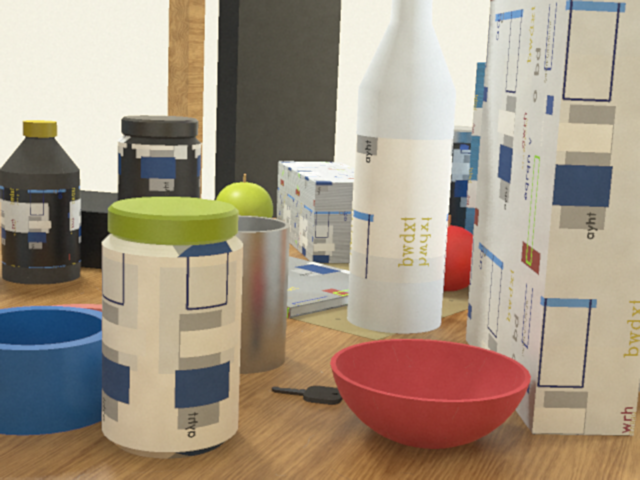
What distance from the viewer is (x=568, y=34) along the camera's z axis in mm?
515

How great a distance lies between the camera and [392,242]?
739 millimetres

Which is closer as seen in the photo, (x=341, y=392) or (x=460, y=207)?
(x=341, y=392)

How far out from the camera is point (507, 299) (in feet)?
2.04

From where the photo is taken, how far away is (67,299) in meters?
0.81

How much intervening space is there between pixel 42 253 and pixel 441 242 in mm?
354

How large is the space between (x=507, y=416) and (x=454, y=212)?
0.50m

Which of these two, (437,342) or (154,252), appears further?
(437,342)

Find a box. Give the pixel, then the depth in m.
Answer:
(317, 208), 0.983 m

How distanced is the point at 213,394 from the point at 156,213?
9.8 centimetres

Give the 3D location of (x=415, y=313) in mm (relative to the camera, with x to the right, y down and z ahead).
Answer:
(74, 57, 751)

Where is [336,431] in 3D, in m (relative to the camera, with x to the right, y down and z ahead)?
(0.009, 0.108, 0.549)

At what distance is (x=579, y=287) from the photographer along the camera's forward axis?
541 mm

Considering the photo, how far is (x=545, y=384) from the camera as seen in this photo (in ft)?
1.81

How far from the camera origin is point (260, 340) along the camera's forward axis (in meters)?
0.64

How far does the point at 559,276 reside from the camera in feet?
1.77

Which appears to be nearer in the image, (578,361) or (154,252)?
(154,252)

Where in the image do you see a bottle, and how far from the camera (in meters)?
(40, 210), 0.847 meters

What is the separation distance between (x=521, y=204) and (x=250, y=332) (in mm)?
193
